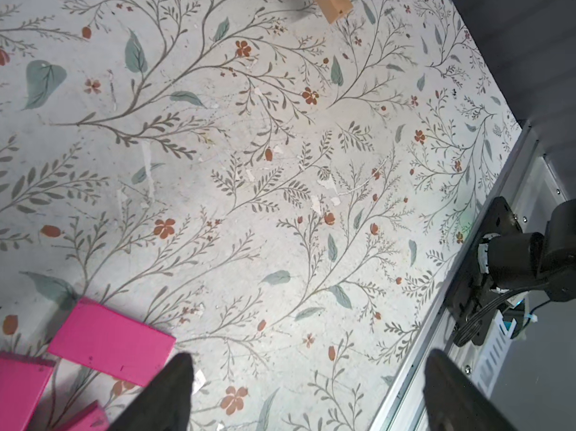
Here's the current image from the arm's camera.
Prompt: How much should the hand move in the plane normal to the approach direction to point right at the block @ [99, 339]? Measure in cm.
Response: The gripper should go 11.6 centimetres left and 6.5 centimetres down.

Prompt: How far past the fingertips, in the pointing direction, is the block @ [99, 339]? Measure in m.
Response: It's 0.061 metres.

